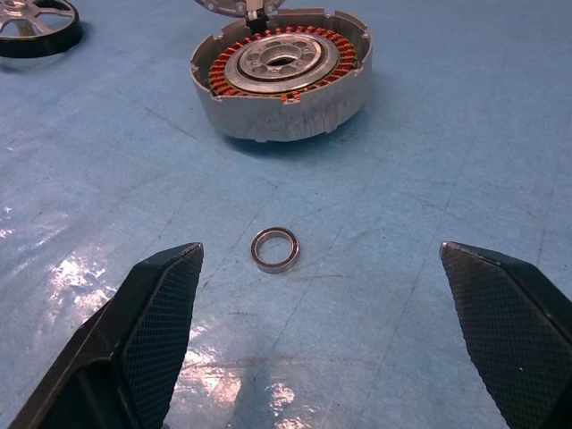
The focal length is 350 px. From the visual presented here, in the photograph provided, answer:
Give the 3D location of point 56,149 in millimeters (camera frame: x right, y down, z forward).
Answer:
(-135, -39, 210)

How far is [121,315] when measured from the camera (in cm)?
6.5

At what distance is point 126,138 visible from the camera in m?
0.21

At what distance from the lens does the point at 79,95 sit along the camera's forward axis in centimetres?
24.4

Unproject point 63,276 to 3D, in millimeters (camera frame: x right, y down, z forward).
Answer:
(-100, 29, 160)

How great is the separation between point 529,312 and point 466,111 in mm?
158

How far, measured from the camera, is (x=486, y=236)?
147 mm

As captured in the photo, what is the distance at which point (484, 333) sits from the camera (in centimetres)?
7.9

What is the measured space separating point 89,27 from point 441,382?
363 mm

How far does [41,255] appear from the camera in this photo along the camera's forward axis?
0.17 metres

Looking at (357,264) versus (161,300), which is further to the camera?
(357,264)

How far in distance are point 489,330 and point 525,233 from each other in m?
0.09

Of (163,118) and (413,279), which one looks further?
(163,118)

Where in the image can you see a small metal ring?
(274, 249)

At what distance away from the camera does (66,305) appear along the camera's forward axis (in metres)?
0.15

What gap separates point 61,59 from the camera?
0.28 metres

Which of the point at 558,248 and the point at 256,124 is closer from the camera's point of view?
the point at 558,248

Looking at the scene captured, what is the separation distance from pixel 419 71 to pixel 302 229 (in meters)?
0.14
